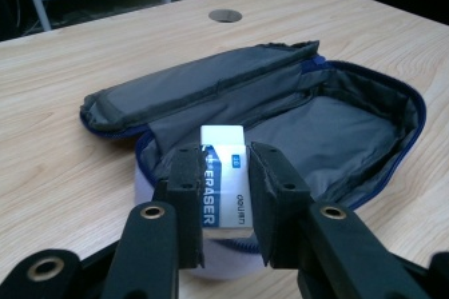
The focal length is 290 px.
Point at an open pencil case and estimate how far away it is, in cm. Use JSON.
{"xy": [326, 134], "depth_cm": 23.9}
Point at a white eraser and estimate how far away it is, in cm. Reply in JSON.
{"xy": [222, 182], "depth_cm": 11.2}
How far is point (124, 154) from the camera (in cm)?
23.4
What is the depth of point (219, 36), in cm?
37.9
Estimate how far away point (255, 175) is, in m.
0.097
